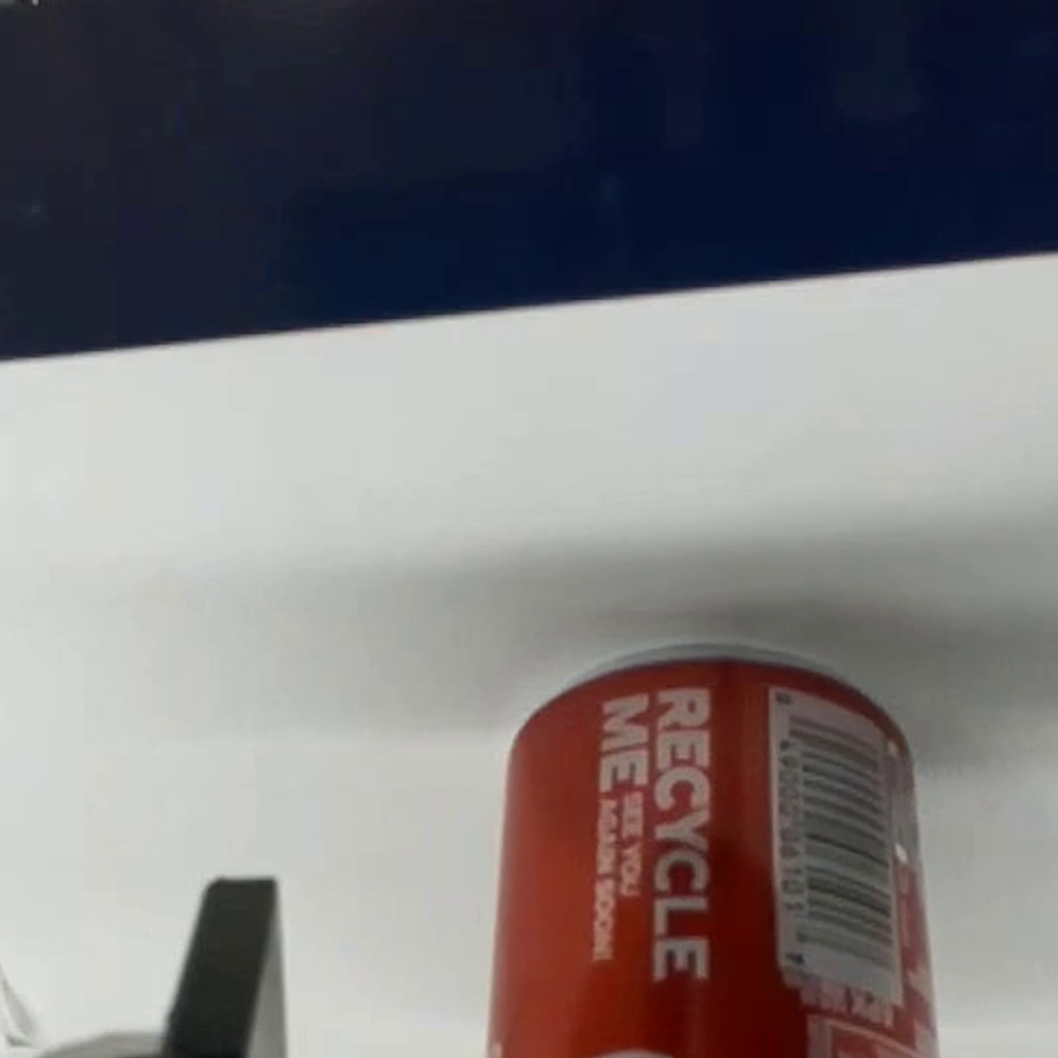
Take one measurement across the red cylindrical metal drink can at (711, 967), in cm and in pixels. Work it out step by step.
Real size: about 5.3 cm
Endpoints: (493, 976), (928, 959)
Apparent size = sqrt((928 - 493)^2 + (976 - 959)^2) = 435 px
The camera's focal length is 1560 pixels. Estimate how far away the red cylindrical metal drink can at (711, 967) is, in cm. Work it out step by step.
Distance = focal length * real size / apparent size = 1560 * 5.3 / 435 = 19.0 cm
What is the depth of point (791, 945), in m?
0.181
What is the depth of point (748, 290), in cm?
15.7
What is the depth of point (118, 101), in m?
0.199
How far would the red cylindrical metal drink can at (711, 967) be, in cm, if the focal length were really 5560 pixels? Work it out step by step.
Distance = focal length * real size / apparent size = 5560 * 5.3 / 435 = 67.7 cm
